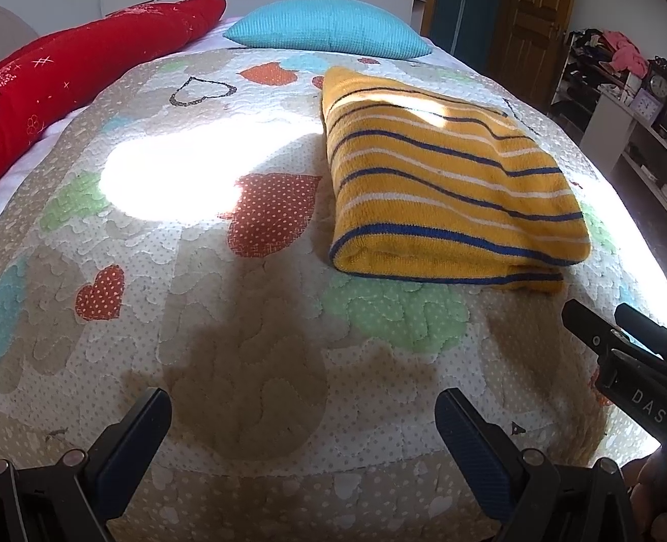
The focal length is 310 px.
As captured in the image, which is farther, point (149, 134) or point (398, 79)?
point (398, 79)

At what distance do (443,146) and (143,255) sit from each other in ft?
0.74

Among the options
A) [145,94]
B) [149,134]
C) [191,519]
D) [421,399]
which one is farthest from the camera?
[145,94]

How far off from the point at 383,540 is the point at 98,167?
39.2 centimetres

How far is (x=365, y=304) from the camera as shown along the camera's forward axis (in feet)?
0.57

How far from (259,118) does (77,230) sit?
0.23 m

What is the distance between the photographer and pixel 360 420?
13.6 centimetres

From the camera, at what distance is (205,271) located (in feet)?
0.59

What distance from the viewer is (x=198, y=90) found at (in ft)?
1.31

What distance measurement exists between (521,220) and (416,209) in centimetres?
10.7

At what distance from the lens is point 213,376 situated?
0.14 metres

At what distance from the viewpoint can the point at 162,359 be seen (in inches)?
5.44

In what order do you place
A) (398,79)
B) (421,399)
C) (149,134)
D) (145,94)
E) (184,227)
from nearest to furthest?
(421,399) < (184,227) < (149,134) < (145,94) < (398,79)

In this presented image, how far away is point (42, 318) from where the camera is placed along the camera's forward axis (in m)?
0.14

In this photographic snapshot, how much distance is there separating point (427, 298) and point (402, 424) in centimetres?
7.6

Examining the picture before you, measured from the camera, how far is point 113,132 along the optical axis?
0.30m

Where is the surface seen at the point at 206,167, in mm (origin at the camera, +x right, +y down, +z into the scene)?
(-111, -95, 252)

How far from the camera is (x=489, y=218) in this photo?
0.611 ft

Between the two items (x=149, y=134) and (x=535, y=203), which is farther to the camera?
(x=149, y=134)

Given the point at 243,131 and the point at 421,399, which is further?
the point at 243,131

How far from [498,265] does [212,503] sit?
207 mm

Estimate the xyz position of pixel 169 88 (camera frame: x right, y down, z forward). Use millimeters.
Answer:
(-259, -310, 398)

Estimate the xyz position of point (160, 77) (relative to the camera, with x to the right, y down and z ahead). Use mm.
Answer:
(-300, -363, 424)
